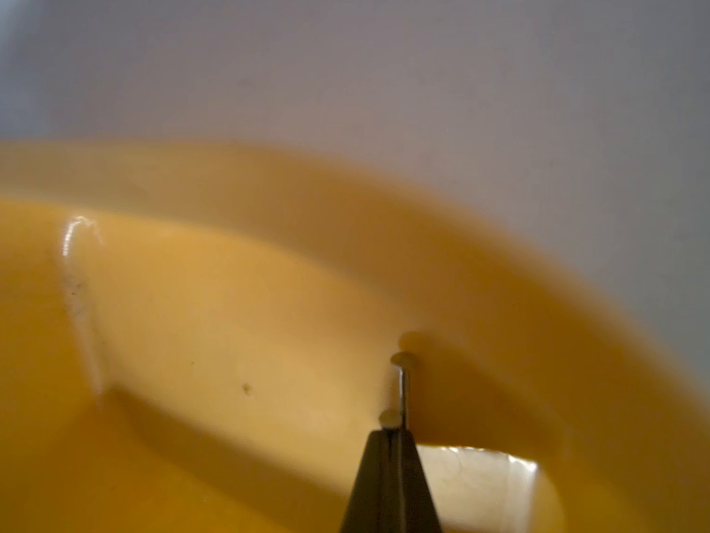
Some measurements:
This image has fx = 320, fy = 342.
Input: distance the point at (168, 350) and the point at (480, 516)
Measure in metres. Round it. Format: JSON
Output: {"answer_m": 0.14}
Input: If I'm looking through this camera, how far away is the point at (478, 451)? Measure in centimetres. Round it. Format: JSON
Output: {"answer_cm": 9}
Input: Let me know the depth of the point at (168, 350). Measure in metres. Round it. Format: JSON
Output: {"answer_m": 0.15}
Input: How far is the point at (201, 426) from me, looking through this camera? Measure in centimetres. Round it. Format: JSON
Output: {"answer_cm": 15}
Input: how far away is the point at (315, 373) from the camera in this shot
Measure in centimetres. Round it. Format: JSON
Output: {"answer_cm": 11}
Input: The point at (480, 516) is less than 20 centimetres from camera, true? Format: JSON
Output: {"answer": true}
